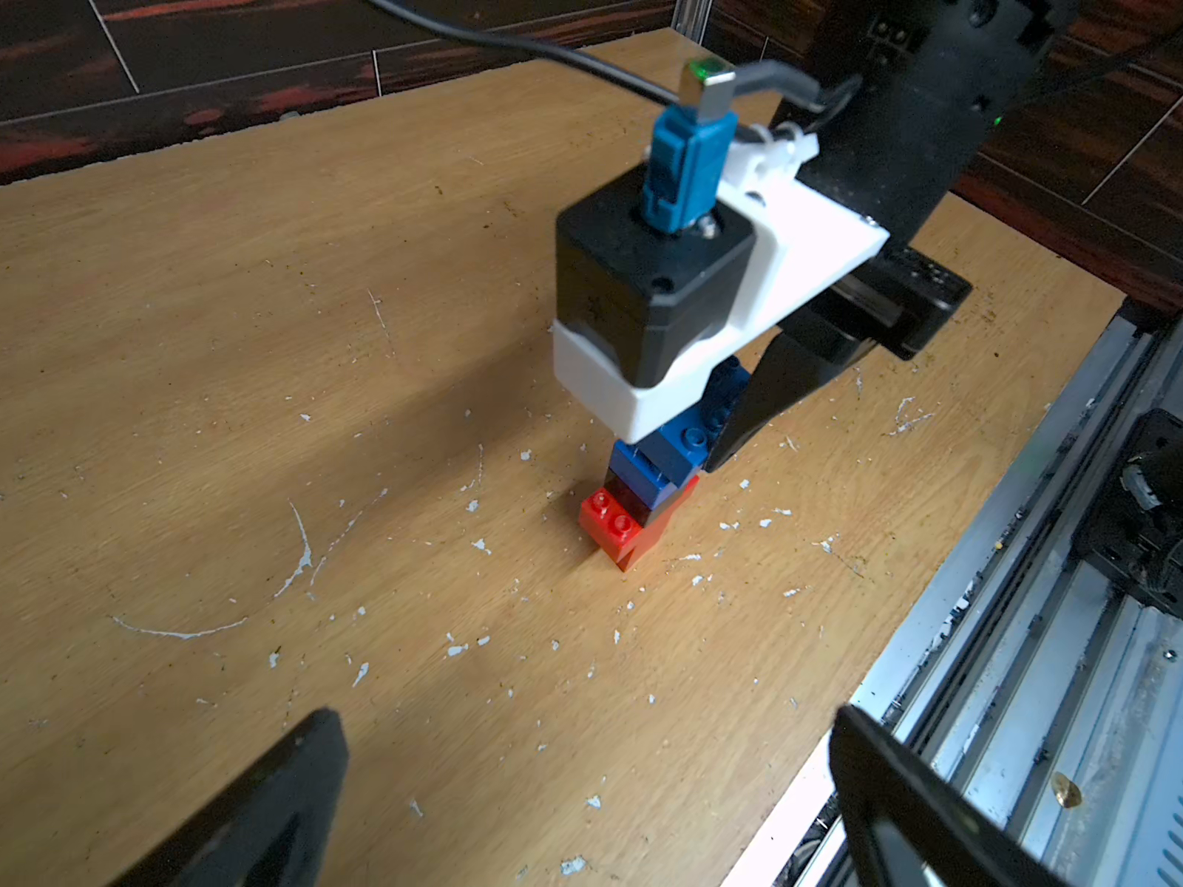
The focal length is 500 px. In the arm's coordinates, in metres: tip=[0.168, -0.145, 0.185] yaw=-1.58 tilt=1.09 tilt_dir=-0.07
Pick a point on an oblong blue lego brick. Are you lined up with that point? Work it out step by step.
Oblong blue lego brick: at (644, 478)
Spot straight below the gripper: (528, 785)
Offset right in the image: about 0.044 m
Offset up in the image: about 0.108 m
Image right, in the arm's axes = (cos(yaw), sin(yaw)) = (cos(-1.58), sin(-1.58)) = (-0.009, -1.000)
Image up, in the arm's axes = (-sin(yaw), cos(yaw)) = (1.000, -0.009)
Move = offset right * image right + offset up * image up = 0.044 * (-0.009, -1.000) + 0.108 * (1.000, -0.009) = (0.108, -0.045) m
New position = tip + move = (0.168, -0.145) + (0.108, -0.045) = (0.276, -0.190) m
Distance to move = sqrt(0.108^2 + (-0.045)^2) = 0.117 m
Lined up (within 0.02 m)? 0.117 >= 0.02, so no
